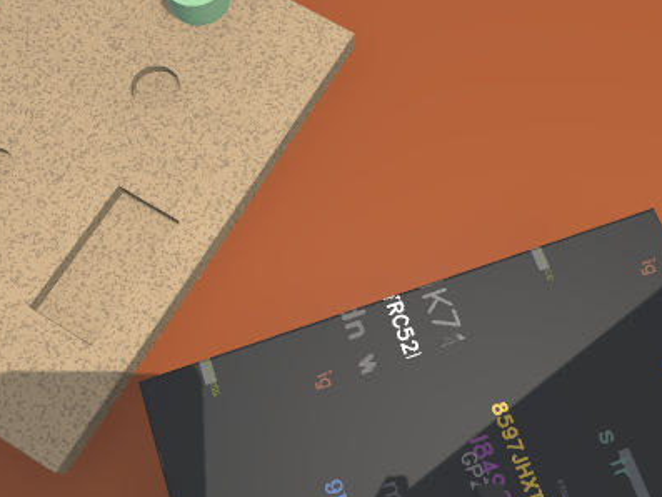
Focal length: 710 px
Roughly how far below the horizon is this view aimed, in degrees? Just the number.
73
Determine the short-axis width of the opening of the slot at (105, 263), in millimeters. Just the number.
26
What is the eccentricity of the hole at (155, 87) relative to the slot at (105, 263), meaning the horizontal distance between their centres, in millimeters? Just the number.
69
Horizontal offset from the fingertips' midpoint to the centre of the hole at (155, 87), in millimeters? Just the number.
158
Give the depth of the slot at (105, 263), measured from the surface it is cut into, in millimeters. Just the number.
6
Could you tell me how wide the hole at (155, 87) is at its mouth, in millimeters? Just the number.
18
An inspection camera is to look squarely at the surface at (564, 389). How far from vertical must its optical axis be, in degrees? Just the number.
0
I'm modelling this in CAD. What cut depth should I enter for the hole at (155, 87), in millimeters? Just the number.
4
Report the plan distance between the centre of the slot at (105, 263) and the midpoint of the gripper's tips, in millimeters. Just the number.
107
